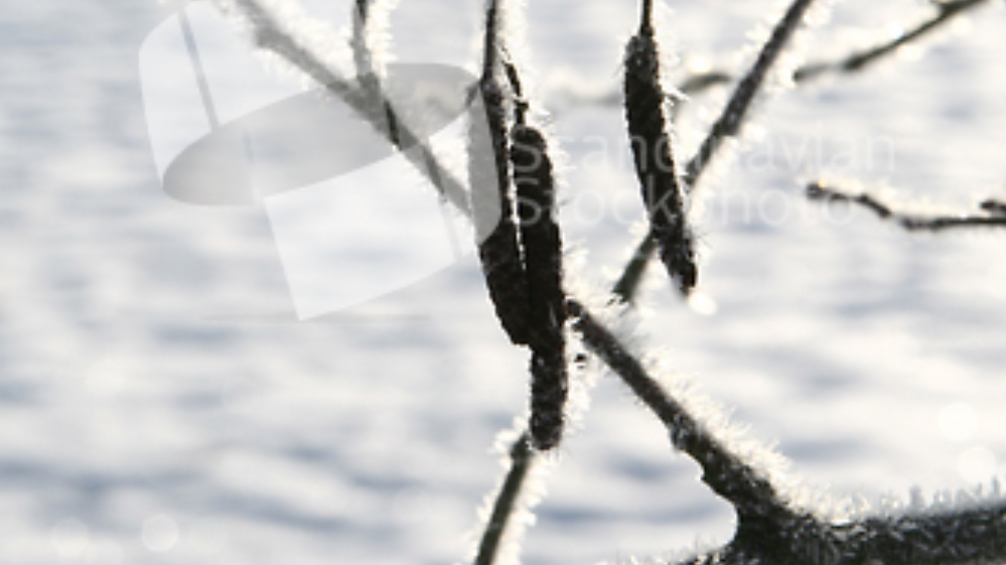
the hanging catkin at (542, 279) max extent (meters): 0.042
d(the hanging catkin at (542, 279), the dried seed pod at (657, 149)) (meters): 0.022
